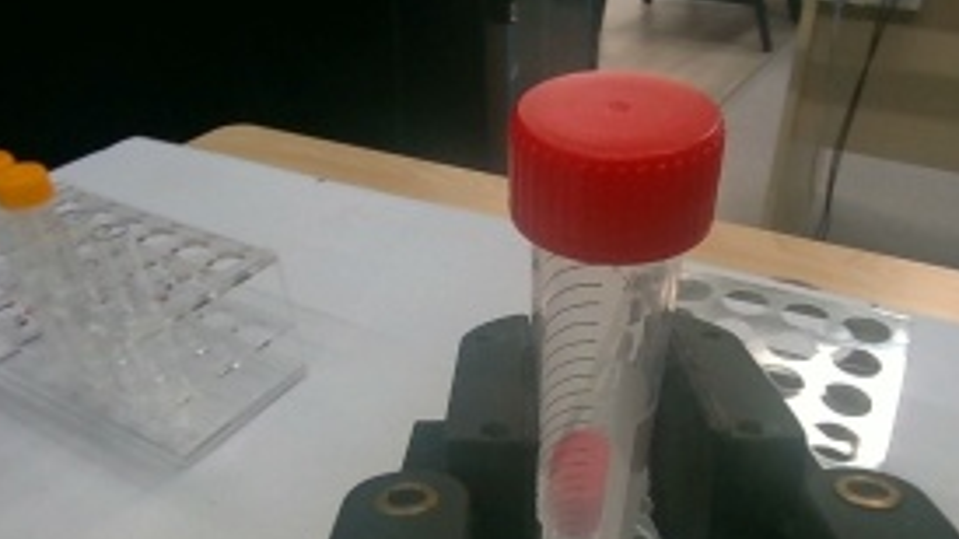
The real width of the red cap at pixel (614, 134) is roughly 1.8 centimeters.
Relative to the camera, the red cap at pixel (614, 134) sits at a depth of 6.5 centimeters.
